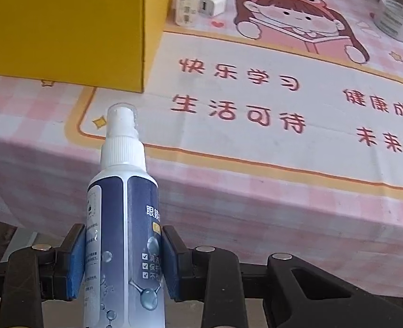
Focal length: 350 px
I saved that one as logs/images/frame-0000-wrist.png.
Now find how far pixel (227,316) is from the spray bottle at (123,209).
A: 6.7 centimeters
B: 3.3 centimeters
A
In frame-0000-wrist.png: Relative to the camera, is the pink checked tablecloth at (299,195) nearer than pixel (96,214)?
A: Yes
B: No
B
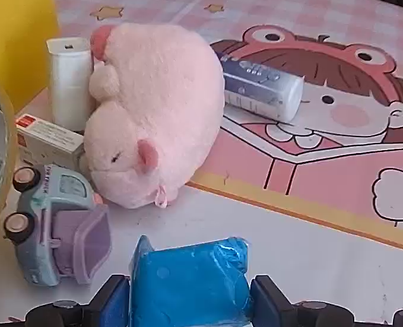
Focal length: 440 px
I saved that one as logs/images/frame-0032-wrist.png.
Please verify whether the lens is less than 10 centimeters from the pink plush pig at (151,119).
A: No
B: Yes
A
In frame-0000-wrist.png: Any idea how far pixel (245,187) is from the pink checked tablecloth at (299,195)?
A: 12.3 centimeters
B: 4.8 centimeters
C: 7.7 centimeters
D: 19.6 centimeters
B
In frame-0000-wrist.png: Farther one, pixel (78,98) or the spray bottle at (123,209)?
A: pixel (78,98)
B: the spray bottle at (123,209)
A
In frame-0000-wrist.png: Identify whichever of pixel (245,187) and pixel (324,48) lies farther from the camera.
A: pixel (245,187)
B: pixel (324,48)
B
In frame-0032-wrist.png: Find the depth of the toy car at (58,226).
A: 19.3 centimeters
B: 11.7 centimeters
A
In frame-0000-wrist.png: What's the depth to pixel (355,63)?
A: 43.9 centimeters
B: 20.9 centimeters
A
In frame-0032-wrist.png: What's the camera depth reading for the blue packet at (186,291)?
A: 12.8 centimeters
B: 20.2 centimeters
A
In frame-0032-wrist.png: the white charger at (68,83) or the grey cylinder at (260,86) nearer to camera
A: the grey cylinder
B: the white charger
B
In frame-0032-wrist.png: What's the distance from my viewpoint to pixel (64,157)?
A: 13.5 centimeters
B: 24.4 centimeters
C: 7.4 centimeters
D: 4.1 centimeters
B
